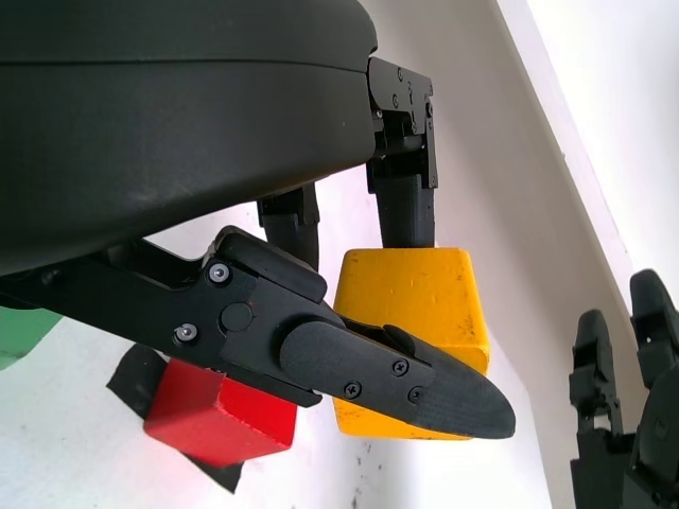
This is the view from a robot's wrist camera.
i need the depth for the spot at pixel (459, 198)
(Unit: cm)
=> 66.5 cm.
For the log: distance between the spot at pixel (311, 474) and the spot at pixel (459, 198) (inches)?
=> 20.1 in.
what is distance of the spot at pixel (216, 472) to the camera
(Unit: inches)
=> 8.0 in.
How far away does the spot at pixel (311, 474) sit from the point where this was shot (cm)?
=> 25.6 cm.
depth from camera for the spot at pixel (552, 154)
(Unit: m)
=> 0.586 m.
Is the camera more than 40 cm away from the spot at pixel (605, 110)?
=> Yes.
